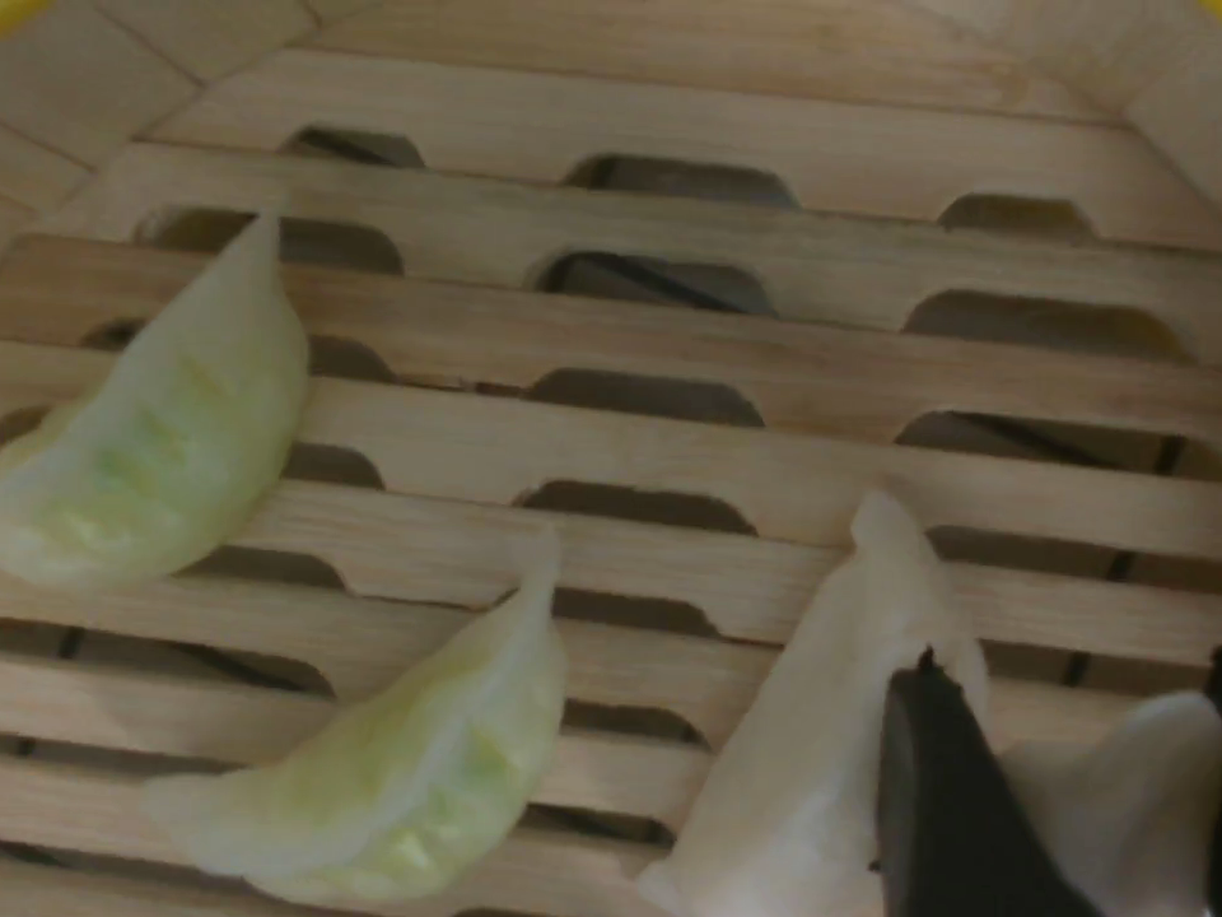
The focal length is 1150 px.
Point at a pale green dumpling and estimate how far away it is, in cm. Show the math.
Location: (106, 501)
Edges: (1, 567), (303, 332)
Span in pixels = √((303 − 1)² + (567 − 332)²) = 383 px
True span ≈ 4.6 cm
Depth = focal length × true span / span in pixels = 1150 × 4.6 / 383 = 13.8 cm
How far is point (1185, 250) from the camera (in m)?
0.144
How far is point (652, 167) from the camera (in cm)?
15.2
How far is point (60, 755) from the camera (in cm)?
15.7
